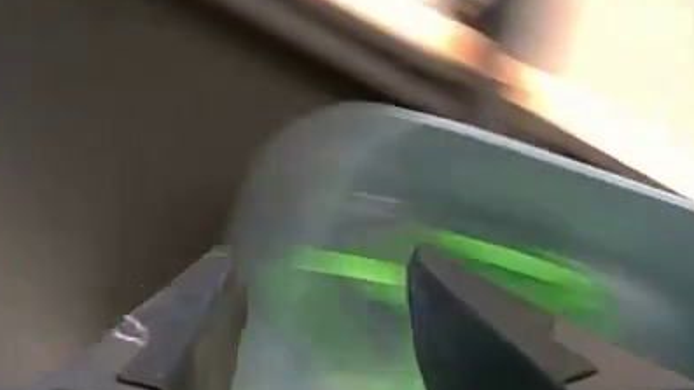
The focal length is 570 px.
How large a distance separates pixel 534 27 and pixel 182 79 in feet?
0.432

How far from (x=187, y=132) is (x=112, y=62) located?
0.125 feet

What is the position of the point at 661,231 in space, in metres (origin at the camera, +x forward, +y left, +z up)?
(0.188, -0.097, -0.011)

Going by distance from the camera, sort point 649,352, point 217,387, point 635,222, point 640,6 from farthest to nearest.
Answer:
1. point 640,6
2. point 649,352
3. point 635,222
4. point 217,387

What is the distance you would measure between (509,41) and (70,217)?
164mm

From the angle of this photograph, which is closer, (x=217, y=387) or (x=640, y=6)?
(x=217, y=387)

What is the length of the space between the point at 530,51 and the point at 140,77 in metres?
0.146

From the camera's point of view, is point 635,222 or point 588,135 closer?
point 635,222

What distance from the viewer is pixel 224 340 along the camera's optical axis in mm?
84

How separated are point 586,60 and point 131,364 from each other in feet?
0.695

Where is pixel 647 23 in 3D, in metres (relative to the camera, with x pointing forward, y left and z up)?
(0.233, -0.116, 0.067)

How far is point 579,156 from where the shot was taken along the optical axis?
0.213 meters

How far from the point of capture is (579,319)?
0.675 feet

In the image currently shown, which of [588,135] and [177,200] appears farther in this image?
[588,135]

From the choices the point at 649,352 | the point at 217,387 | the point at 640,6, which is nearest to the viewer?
the point at 217,387

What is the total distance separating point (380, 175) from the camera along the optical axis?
19.4 centimetres

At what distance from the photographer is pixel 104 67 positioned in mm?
196

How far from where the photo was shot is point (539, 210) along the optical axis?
190 millimetres

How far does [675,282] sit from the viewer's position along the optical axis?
0.204 metres

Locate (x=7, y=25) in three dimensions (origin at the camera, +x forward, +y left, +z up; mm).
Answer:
(192, 124, 62)

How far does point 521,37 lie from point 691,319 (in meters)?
0.113

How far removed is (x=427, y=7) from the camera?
0.213m

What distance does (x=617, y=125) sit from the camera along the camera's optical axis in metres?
0.222
